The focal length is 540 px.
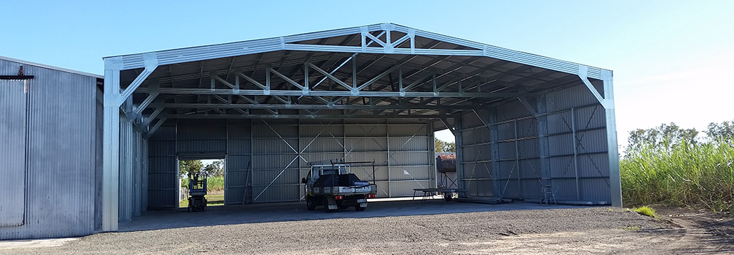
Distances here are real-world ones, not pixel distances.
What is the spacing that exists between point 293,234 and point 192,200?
11346 mm

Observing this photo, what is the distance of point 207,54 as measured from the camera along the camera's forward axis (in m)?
14.8

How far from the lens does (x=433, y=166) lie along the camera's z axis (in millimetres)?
30984

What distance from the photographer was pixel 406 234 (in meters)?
12.4

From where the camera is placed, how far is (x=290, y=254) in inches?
396

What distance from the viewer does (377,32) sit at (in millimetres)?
16375

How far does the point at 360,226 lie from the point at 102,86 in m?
7.90

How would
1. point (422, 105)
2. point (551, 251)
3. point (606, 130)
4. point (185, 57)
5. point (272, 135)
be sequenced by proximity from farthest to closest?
point (272, 135) > point (422, 105) > point (606, 130) > point (185, 57) > point (551, 251)

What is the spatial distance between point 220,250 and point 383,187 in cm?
1989

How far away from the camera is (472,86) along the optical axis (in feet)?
71.2

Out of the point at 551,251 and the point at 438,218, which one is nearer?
the point at 551,251

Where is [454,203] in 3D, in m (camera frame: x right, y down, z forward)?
(3.70, 3.24, 23.12)

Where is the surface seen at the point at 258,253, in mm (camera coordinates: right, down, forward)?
(-2052, 2378, 10297)

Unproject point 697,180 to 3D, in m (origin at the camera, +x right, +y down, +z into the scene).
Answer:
(11.23, 1.82, 18.53)

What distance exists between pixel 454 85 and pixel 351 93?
644cm

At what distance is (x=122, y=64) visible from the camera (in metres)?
14.0

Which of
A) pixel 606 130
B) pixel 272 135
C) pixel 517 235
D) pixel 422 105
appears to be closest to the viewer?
pixel 517 235

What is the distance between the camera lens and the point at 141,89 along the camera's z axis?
17156mm

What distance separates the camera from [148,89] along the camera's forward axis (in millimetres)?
17172

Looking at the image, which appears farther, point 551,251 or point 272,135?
point 272,135

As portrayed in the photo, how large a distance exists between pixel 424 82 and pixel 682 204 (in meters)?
10.0

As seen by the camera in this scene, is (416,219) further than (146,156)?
No

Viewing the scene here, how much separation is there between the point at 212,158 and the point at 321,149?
5.71m
